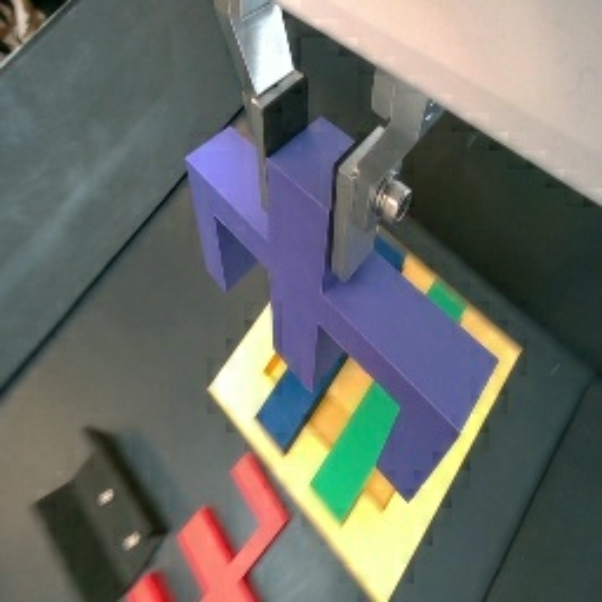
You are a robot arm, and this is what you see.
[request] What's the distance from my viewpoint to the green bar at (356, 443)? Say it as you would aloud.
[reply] Thirty-four centimetres.
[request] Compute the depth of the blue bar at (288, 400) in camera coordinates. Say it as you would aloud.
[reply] Thirty-five centimetres.
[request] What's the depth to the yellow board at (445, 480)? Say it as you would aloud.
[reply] Thirty-four centimetres.
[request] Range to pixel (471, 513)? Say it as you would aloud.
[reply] Thirty-eight centimetres.
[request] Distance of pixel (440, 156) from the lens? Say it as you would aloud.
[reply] Forty-two centimetres.
